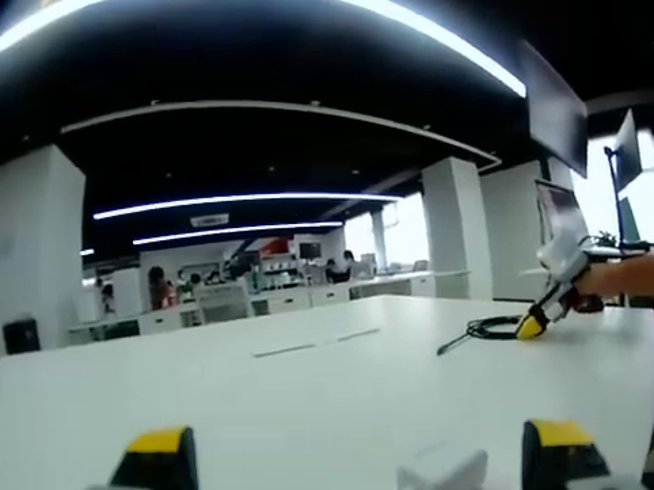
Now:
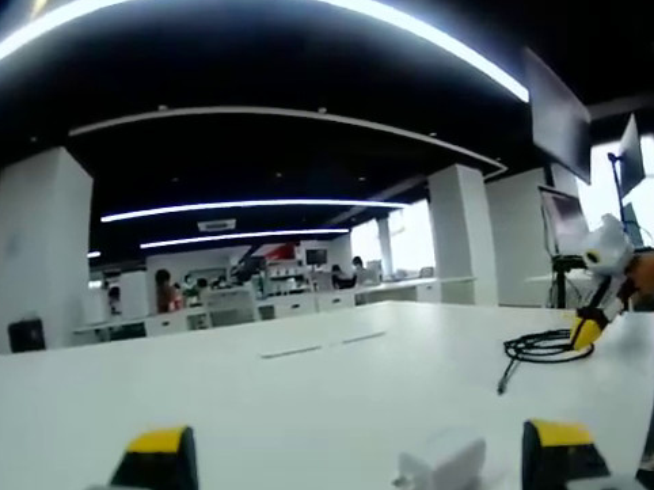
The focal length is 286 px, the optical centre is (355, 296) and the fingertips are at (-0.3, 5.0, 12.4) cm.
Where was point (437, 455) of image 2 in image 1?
[437, 469]
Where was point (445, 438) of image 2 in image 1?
[446, 449]
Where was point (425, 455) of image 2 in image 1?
[424, 469]
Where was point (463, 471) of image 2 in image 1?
[464, 483]
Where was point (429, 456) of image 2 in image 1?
[428, 471]
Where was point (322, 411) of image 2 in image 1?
[316, 416]
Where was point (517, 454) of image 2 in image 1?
[517, 455]
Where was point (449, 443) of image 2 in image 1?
[450, 455]
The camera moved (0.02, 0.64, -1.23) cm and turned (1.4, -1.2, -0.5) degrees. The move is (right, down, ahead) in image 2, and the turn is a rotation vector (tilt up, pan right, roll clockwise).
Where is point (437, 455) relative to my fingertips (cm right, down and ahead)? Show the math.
Same point in image 1: (437, 469)
Lens distortion: too large to triangulate
Depth ≈ 13.5 cm
Right of the camera ≈ 4.5 cm
Down from the camera ≈ 8.7 cm
From the fingertips = (right, down, depth) - fingertips = (4.5, 8.7, 13.5) - (-0.3, 5.0, 12.4) = (4.8, 3.7, 1.1) cm
Between the fingers? no
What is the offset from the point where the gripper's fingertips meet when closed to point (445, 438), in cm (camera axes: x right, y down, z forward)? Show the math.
Same point in image 1: (446, 449)
Lens distortion: too large to triangulate
Depth ≈ 15.2 cm
Right of the camera ≈ 5.5 cm
Down from the camera ≈ 8.6 cm
From the fingertips = (right, down, depth) - fingertips = (5.5, 8.6, 15.2) - (-0.3, 5.0, 12.4) = (5.8, 3.6, 2.8) cm
Between the fingers? no
